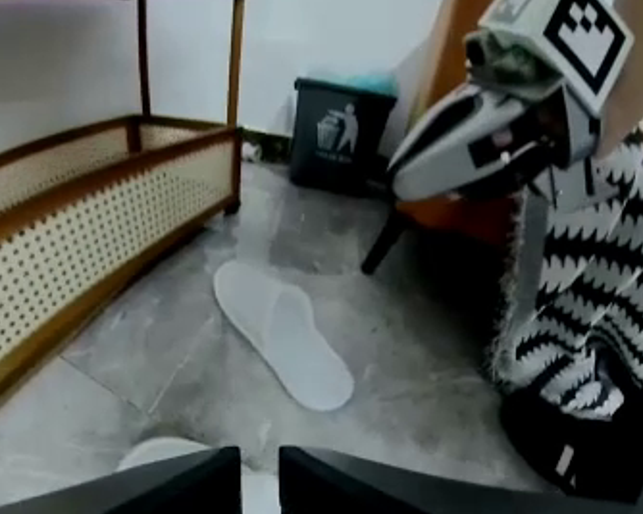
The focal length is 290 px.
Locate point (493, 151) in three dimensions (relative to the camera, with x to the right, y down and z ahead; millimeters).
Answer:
(112, -70, 182)

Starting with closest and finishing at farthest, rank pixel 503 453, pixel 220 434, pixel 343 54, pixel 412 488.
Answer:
pixel 412 488 < pixel 220 434 < pixel 503 453 < pixel 343 54

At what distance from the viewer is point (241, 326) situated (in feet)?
1.25

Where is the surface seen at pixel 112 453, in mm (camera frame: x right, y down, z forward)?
(-201, 191, 198)

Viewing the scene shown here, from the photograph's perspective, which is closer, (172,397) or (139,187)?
(172,397)

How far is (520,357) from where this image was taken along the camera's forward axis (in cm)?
43.5

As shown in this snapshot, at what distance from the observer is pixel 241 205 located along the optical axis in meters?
0.66

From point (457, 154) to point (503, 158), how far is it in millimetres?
32

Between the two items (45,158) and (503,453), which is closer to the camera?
(503,453)

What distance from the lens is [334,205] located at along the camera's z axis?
0.82 metres

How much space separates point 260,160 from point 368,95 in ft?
1.46

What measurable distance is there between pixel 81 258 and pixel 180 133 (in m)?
0.40

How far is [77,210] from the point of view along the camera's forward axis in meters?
0.25

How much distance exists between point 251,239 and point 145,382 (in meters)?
0.36

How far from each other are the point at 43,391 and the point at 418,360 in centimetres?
50.5

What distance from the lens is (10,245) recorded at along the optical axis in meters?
0.18

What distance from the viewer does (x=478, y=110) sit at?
0.631ft

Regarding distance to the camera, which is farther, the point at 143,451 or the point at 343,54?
the point at 343,54

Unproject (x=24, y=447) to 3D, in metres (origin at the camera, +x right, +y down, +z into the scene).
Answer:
(-0.300, 0.188, 0.160)

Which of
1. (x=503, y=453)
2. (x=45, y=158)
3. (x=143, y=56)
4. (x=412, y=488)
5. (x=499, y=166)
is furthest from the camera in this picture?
(x=143, y=56)

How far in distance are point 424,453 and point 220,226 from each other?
1.777ft

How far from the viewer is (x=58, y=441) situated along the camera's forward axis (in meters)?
0.18

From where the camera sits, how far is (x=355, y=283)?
0.53m
